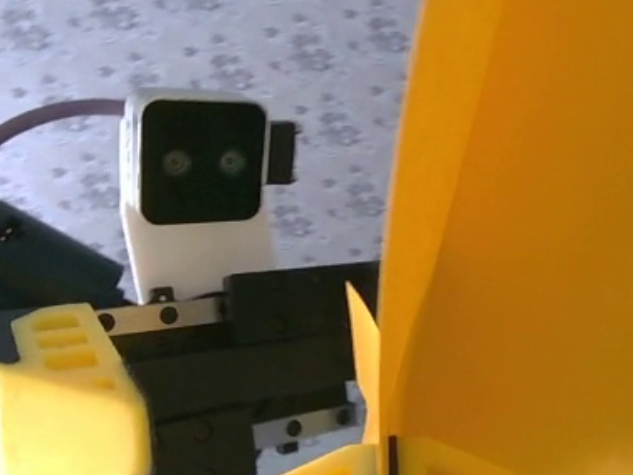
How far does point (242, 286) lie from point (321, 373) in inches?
1.71

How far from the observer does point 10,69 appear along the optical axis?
66.0 centimetres

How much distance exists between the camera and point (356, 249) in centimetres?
75.7

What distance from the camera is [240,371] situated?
22.6cm

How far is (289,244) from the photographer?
747 mm

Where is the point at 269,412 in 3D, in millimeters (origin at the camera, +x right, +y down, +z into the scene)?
(-16, 62, 236)

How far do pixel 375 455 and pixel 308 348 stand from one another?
152 mm

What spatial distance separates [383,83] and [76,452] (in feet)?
2.076

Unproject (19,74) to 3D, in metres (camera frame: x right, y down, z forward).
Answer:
(-0.287, -0.159, 0.661)

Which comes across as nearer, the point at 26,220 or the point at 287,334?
the point at 287,334

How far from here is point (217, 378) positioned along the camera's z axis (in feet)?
0.731

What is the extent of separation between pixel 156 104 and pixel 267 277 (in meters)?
0.068

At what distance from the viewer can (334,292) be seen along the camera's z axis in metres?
0.241

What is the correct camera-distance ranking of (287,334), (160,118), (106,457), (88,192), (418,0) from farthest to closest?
(418,0) → (88,192) → (287,334) → (160,118) → (106,457)

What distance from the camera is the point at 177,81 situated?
2.196 ft

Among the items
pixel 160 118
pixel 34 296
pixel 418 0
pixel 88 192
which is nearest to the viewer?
pixel 160 118

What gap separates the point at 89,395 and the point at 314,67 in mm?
611

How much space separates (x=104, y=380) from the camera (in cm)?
14.6

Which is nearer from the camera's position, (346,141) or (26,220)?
(26,220)

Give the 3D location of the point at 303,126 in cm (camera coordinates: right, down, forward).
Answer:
(-1.3, -12.1, 72.1)

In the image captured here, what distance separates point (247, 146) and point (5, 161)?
0.490 meters

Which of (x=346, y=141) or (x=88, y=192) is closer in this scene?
(x=88, y=192)

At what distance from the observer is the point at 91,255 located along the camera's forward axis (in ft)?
0.943
